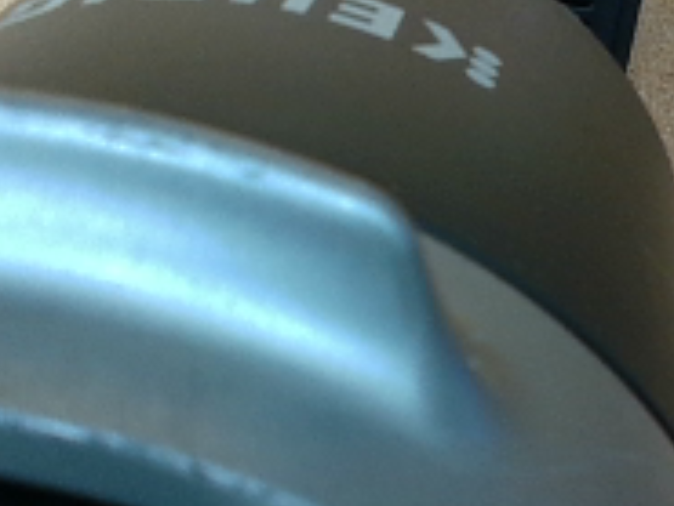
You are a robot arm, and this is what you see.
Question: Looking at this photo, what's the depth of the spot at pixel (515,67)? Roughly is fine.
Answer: 124mm or so.

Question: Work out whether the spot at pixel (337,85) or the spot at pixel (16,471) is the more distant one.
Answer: The farther one is the spot at pixel (337,85).

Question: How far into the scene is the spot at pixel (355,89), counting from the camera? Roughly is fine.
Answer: 106mm or so.

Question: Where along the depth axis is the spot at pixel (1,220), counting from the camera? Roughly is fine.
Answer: Its depth is about 82mm.

